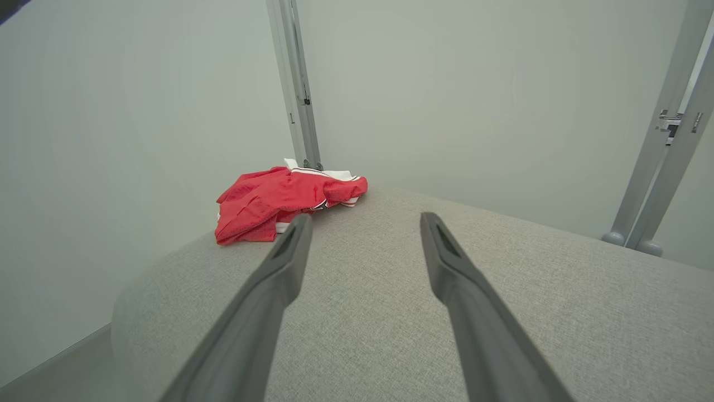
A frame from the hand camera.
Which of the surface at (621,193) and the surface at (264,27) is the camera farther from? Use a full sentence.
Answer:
Depth comparison of the surface at (621,193) and the surface at (264,27): the farther is the surface at (264,27).
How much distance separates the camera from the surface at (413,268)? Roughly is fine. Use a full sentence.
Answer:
The distance between the lens and the surface at (413,268) is 14 inches.
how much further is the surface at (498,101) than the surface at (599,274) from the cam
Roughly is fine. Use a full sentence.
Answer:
From the viewpoint, the surface at (498,101) is farther than the surface at (599,274) by approximately 13 inches.
